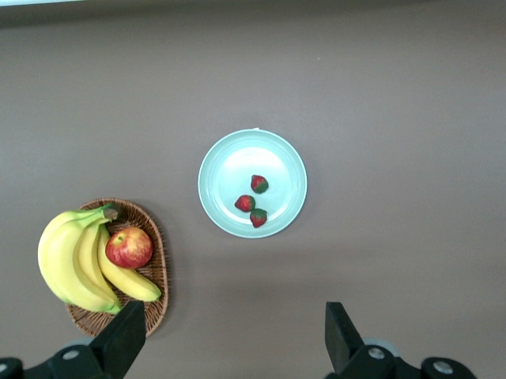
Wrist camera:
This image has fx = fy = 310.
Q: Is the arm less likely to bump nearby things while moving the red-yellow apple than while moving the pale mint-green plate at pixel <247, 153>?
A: Yes
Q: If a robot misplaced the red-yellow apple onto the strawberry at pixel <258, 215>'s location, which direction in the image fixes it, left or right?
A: Left
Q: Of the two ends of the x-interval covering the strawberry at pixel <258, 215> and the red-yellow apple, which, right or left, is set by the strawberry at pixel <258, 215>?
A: Right
